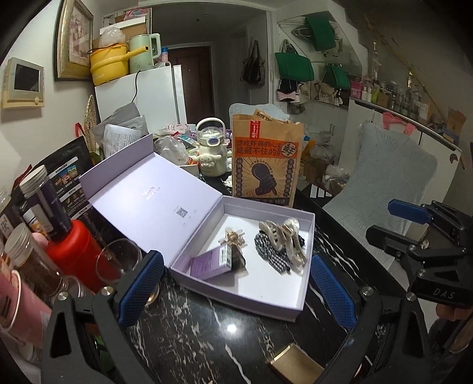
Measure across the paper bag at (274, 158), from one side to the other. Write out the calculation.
Real size ≈ 14.8 cm
Edges: (232, 151), (299, 163)
Size in pixels = sqrt((299 - 232)^2 + (163 - 151)^2) = 68 px
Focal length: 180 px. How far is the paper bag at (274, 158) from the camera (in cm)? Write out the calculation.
Depth = focal length * real size / size in pixels = 180 * 14.8 / 68 = 39.2 cm
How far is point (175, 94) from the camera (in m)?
0.863
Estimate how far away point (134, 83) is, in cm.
70.4
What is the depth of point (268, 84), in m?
1.777
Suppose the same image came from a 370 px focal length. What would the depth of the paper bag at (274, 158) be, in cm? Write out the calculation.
Depth = focal length * real size / size in pixels = 370 * 14.8 / 68 = 80.5 cm
